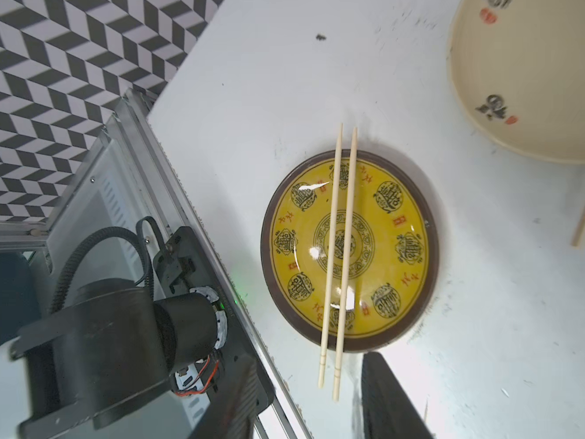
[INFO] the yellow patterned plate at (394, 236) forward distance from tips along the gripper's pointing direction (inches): 5.3
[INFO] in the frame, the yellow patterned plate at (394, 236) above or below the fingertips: above
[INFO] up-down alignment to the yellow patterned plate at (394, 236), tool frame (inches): down by 1.5
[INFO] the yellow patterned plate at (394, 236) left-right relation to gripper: right
